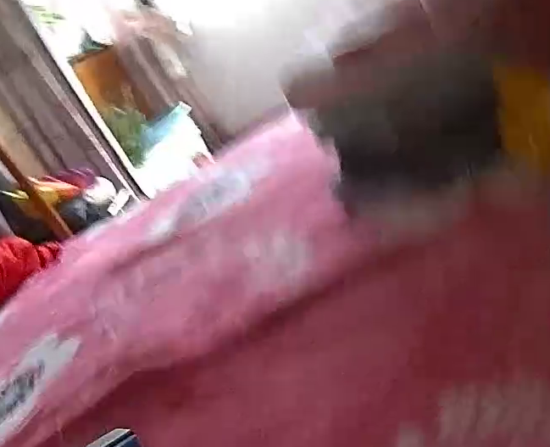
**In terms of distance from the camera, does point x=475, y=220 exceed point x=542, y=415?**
yes

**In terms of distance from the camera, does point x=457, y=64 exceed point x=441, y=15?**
yes

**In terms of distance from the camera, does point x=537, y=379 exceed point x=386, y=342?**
no

